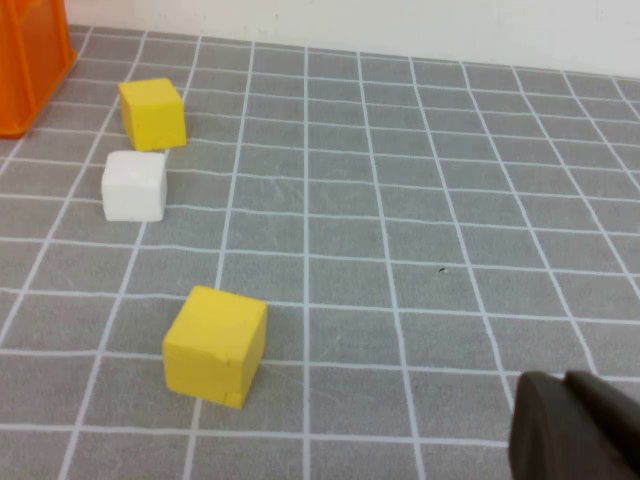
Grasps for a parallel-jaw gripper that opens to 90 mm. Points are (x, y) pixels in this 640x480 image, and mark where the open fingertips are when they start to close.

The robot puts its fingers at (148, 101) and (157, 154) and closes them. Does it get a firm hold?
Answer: Yes

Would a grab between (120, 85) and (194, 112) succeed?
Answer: No

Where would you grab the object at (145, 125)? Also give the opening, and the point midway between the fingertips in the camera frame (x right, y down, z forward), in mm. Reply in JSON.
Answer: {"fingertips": [[110, 132], [192, 121]], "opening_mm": 57, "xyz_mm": [-115, -89, 423]}

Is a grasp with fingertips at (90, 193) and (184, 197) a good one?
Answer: Yes

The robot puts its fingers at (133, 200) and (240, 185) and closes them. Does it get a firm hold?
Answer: No

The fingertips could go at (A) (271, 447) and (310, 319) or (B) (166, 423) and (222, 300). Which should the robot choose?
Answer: B

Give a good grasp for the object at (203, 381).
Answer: [[158, 344], [279, 377]]

